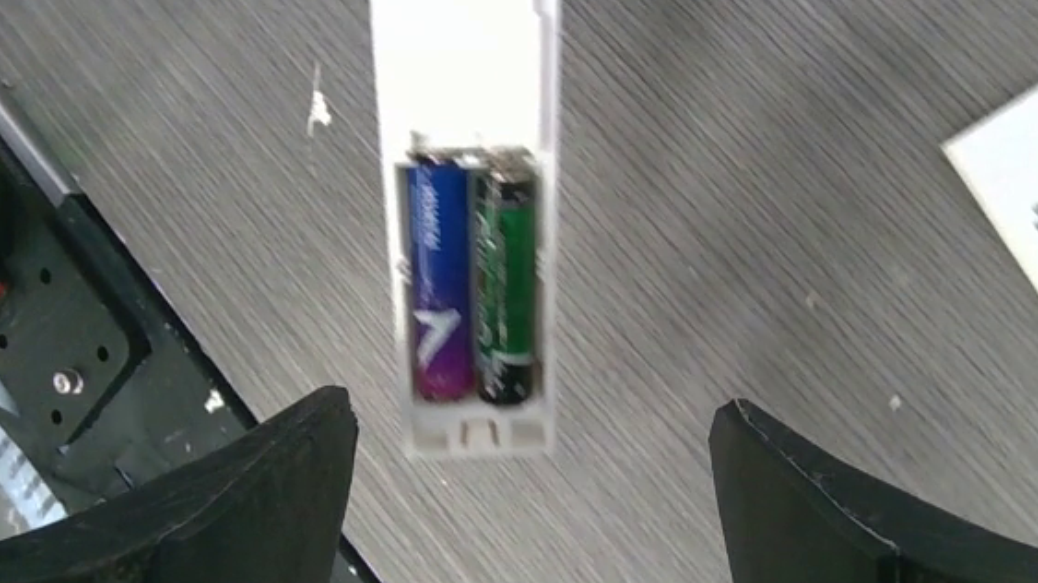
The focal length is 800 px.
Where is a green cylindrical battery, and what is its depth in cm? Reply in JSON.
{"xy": [506, 185], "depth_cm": 13.3}
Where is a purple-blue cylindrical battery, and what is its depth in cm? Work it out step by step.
Location: (436, 178)
Endpoints: (437, 161), (444, 400)
Span in pixels = sqrt((444 - 437)**2 + (400 - 161)**2) = 239 px
True span ~ 4.3 cm
Distance = focal length * true span / span in pixels = 800 * 4.3 / 239 = 14.4 cm
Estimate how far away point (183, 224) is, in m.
0.291
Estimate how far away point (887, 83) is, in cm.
19.9
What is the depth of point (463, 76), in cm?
12.6
